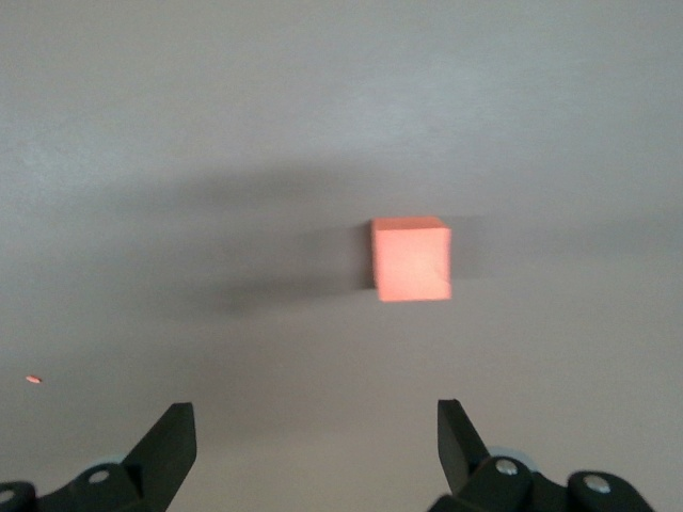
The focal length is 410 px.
<question>Check whether the distance from the camera to the orange block at x=412, y=260 is below 10 in. True or false?</question>
<answer>False.</answer>
<question>What is the distance between the camera and the tiny orange crumb at x=33, y=379? A rough figure will do. Reply in plain English.</question>
<answer>The depth is 18 in.</answer>
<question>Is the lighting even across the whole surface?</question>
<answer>No, there are soft shadows and brighter patches</answer>
<question>I'm wondering how far the tiny orange crumb at x=33, y=379 is from the surface at x=69, y=349. A rough figure will do. Reply in plain English.</question>
<answer>roughly 2 in</answer>
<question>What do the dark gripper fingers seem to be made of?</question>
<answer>Black plastic or painted metal</answer>
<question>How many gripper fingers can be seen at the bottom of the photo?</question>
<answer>Two</answer>
<question>What distance separates the surface at x=414, y=417 from the camera? A rough figure will do. Reply in plain English.</question>
<answer>18 in.</answer>
